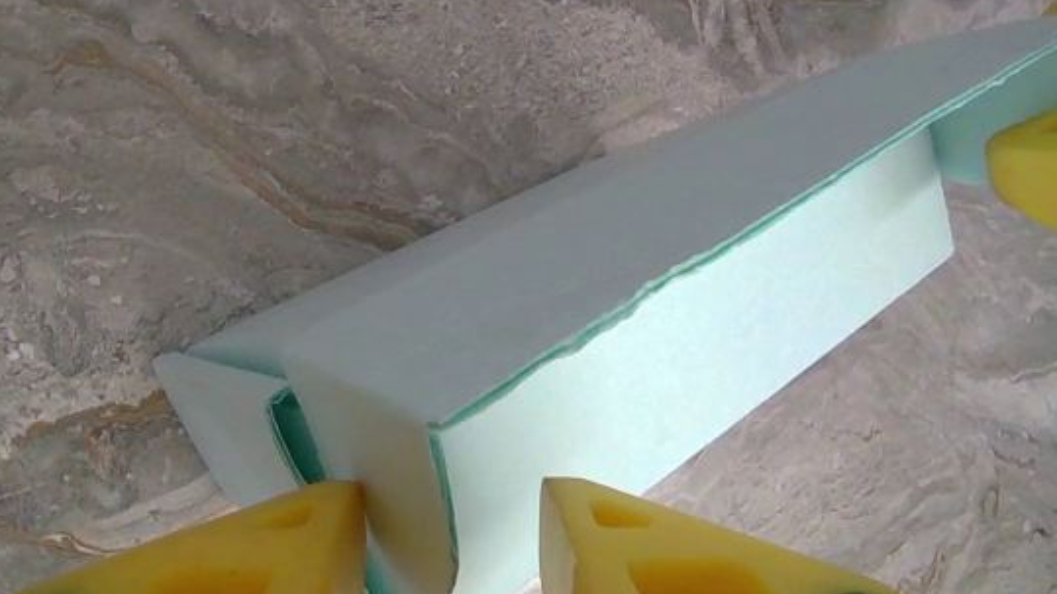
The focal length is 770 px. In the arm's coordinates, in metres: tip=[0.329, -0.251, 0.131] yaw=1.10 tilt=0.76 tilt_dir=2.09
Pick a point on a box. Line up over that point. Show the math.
Box: pixel (663, 251)
Spot straight below the gripper: (449, 523)
Error right in the image ~ 0.030 m
Error up in the image ~ 0.034 m
Image right, in the arm's axes = (cos(yaw), sin(yaw)) = (cos(1.10), sin(1.10)) = (0.454, 0.891)
Image up, in the arm's axes = (-sin(yaw), cos(yaw)) = (-0.891, 0.454)
Move = error right * image right + error up * image up = 0.030 * (0.454, 0.891) + 0.034 * (-0.891, 0.454) = (-0.017, 0.042) m
Target = tip + move = (0.329, -0.251) + (-0.017, 0.042) = (0.312, -0.209) m
Distance to move = sqrt((-0.017)**2 + 0.042**2) = 0.045 m
Lined up to begin with (within 0.02 m)? 0.045 >= 0.02, so no
